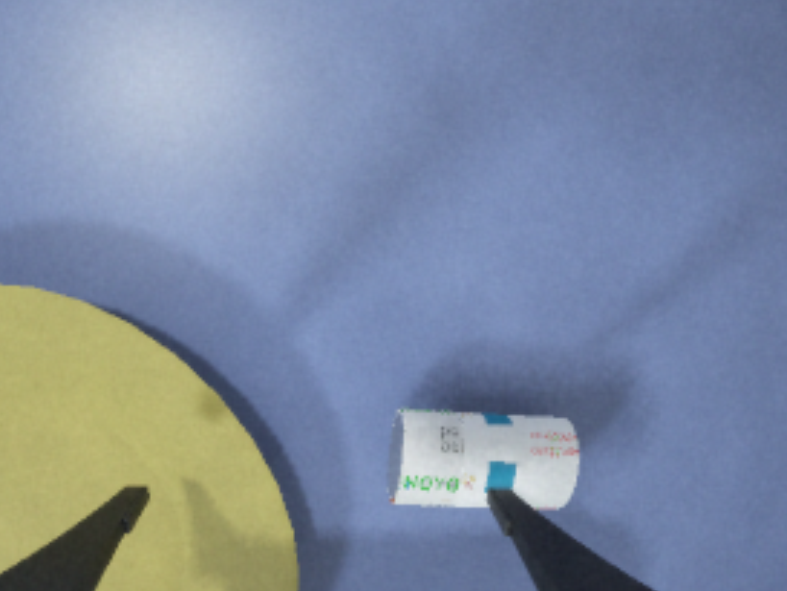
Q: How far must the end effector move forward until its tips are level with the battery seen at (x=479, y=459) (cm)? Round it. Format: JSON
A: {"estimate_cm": 1}
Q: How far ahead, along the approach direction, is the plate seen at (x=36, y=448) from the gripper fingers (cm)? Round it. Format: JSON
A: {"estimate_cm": 4}
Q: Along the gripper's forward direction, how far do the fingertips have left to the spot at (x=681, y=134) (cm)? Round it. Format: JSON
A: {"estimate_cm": 4}
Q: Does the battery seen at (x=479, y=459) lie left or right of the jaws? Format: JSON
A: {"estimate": "right"}
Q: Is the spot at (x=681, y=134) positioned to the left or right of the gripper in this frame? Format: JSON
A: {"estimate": "right"}
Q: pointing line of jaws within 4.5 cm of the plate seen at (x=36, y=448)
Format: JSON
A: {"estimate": false}
